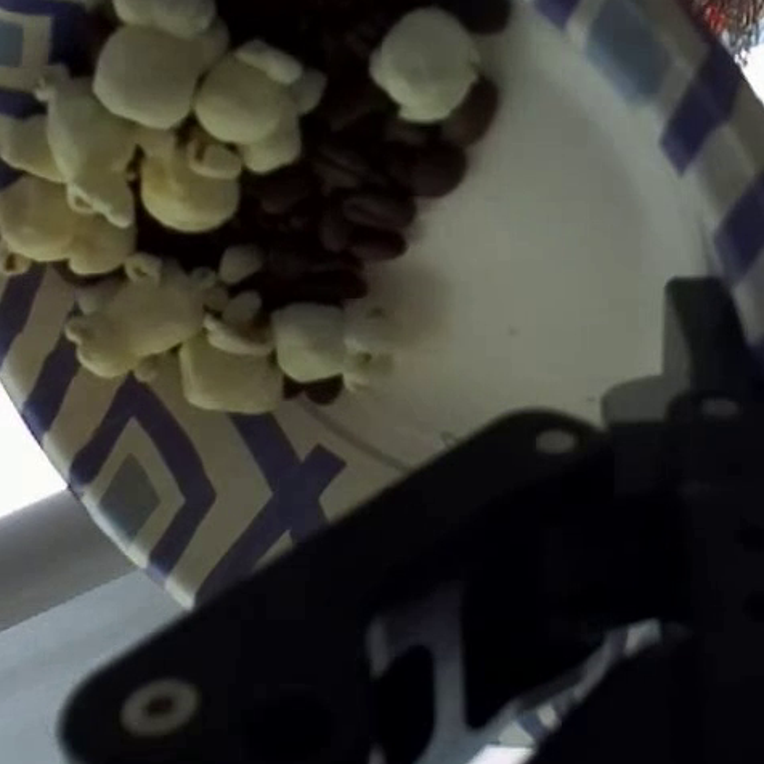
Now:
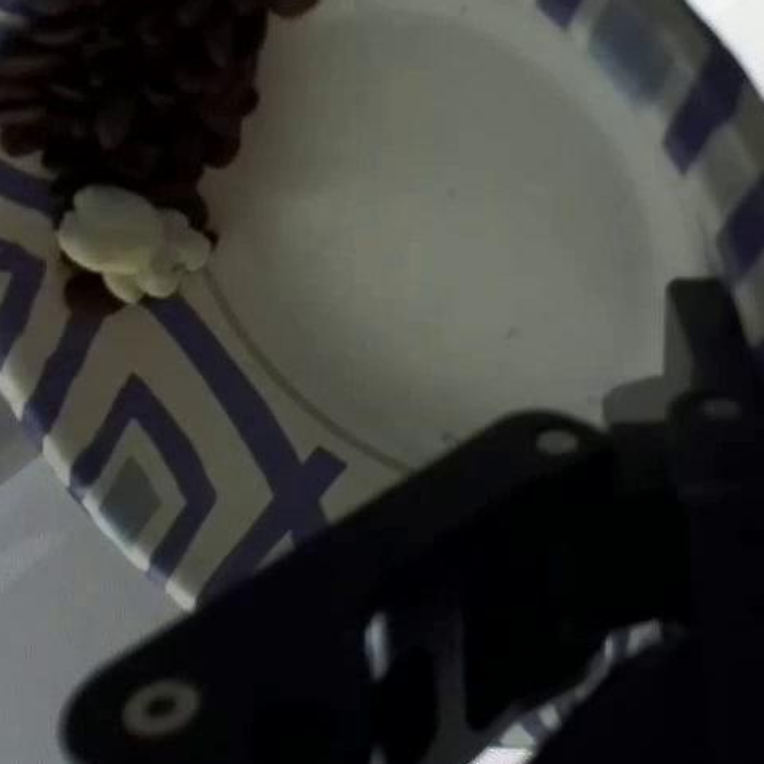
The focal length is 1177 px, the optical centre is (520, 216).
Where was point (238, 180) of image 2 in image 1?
[398, 270]
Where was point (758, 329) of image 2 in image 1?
on the gripper
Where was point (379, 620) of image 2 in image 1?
on the gripper
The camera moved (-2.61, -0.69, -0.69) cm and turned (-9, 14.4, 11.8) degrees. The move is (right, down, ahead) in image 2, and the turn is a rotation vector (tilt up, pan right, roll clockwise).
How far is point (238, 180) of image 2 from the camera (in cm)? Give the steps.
Match in image 1: (398, 270)
Lens distortion: small
With the camera's turn undone = (398, 270) rotated by (9, -14.4, -11.8) degrees = (80, 140)
Shift in x = 80 - 238 = -158 px
Pixels from centre = 80 - 520 = -440 px
Depth = (focal length * move right - pixels from centre * move ahead) / shift = (1177 * (-2.61) - (-440) * (-0.69)) / (-158) = (-3071.97 - 303.6) / (-158) = -3375.57 / (-158) = 21.4 cm
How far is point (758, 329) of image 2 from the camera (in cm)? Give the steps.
Match in image 1: it moves with the camera, so can't triangulate
Depth by eye ~ 13.7 cm
